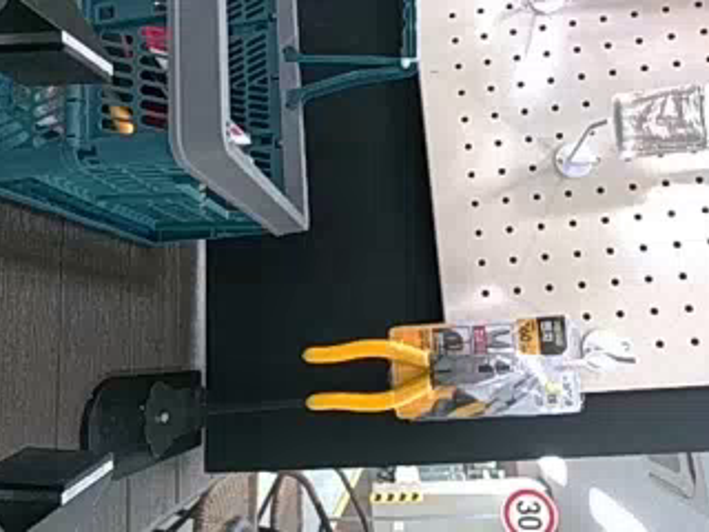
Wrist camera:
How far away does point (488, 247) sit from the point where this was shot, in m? approx. 0.469 meters
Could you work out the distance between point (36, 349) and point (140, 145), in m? approx. 0.169 meters
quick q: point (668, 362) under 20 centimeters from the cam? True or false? false
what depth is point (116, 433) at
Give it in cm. approx. 39.2 centimeters
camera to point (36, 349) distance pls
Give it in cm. approx. 32.7 centimeters
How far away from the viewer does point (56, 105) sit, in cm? approx. 30.6 centimeters
